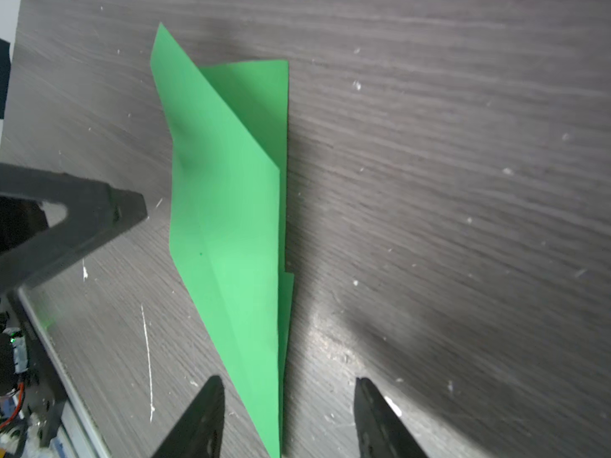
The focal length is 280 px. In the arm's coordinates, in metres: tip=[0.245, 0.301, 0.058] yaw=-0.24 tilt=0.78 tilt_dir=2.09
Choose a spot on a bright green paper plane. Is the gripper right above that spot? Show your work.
Bright green paper plane: pixel (224, 104)
Where the gripper would land: (339, 352)
Error right in the picture ≈ -0.043 m
Error up in the picture ≈ 0.110 m
Picture right, in the arm's axes = (cos(yaw), sin(yaw)) = (cos(-0.24), sin(-0.24)) = (0.971, -0.238)
Picture up, in the arm's axes = (-sin(yaw), cos(yaw)) = (0.238, 0.971)
Move = error right · picture right + error up · picture up = -0.043 · (0.971, -0.238) + 0.110 · (0.238, 0.971) = (-0.016, 0.117) m
Target = tip + move = (0.245, 0.301) + (-0.016, 0.117) = (0.229, 0.418) m
Length of the move = √((-0.016)² + 0.117²) = 0.118 m
Lined up (within 0.02 m)? 0.118 ≥ 0.02, so no
